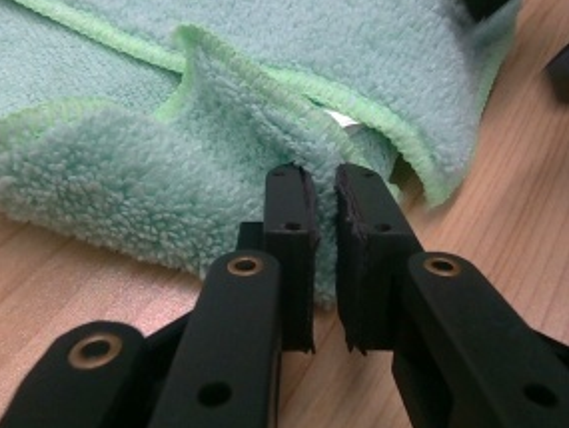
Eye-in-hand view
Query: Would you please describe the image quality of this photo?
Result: The photo is fairly well lit but a little soft and low in resolution.
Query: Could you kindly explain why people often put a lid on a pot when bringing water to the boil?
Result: A lid traps heat and steam, so the water boils faster and uses less energy.
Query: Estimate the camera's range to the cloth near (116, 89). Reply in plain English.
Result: The camera is 0.117m from the cloth near (116, 89).
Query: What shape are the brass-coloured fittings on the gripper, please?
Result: Round, like rings
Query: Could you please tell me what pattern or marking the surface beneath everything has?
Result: Wood grain lines
